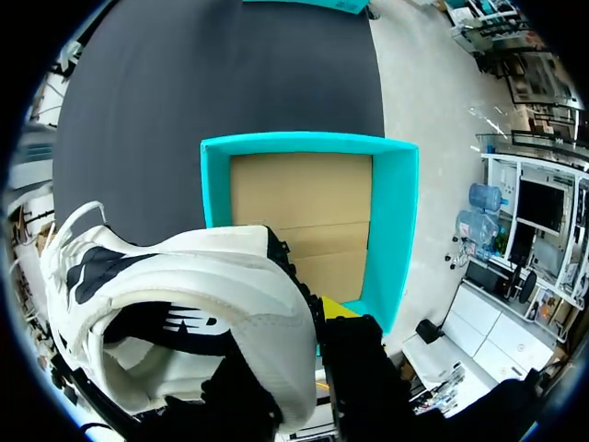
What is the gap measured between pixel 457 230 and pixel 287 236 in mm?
2033

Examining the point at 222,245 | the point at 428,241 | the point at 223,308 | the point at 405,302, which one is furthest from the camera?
the point at 405,302

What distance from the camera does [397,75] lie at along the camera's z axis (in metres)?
1.018

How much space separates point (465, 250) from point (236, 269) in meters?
2.375

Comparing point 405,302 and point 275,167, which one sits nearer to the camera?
point 275,167

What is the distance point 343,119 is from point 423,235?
153.6 cm

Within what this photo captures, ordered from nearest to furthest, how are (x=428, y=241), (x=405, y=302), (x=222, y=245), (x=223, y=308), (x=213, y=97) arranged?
(x=223, y=308) → (x=222, y=245) → (x=213, y=97) → (x=428, y=241) → (x=405, y=302)

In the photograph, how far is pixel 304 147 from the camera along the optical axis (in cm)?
28.8

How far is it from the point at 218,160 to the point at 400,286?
1.183 ft

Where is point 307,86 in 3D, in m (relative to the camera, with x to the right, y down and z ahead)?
(0.001, -0.273, 0.304)

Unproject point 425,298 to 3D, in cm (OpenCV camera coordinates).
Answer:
(133.5, 81.2, 178.3)

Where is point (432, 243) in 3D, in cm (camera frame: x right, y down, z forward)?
(118.4, 15.9, 156.2)

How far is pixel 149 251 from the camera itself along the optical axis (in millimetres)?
90

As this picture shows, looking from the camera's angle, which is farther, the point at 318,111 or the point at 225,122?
the point at 318,111

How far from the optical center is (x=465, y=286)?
6.052ft

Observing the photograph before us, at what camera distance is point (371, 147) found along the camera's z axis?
0.271 meters

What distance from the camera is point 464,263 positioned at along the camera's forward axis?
170.5 centimetres

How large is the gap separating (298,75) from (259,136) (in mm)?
224

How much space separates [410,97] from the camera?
1.104m

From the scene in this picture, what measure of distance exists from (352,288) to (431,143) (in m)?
1.502

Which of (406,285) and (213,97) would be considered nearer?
(213,97)

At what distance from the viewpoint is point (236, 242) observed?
0.366ft

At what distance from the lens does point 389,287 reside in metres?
0.345
